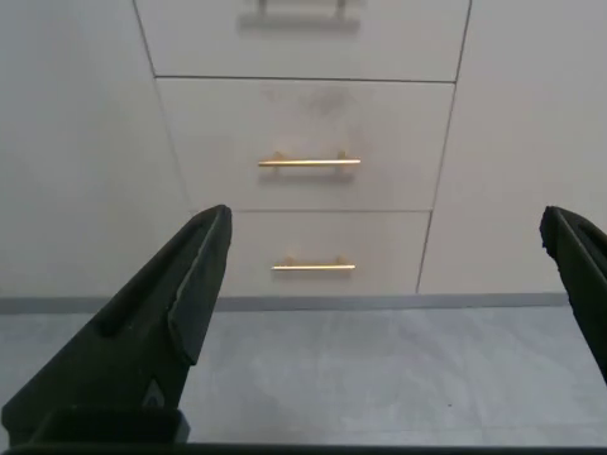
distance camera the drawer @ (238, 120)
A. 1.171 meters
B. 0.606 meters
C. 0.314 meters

B

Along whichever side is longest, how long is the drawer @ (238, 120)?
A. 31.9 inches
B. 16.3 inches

B

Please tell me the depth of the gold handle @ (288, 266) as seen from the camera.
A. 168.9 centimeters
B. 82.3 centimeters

B

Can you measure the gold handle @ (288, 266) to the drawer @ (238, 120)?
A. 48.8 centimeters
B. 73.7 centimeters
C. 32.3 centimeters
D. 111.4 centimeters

C

